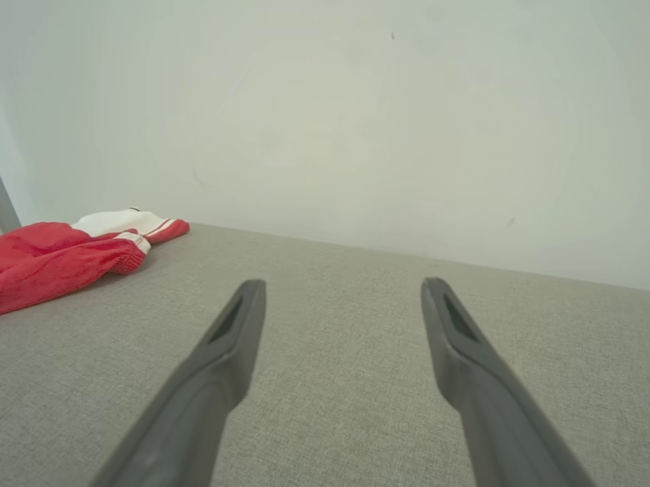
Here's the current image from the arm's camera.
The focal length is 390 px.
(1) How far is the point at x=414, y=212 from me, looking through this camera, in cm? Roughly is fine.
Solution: 59 cm
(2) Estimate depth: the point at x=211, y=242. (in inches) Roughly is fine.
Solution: 20 in
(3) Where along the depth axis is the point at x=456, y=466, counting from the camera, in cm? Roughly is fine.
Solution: 20 cm
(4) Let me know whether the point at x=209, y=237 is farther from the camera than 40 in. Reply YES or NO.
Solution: NO
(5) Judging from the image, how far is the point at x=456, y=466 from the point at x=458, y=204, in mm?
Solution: 416 mm
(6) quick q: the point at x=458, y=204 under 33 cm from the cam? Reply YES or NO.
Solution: NO
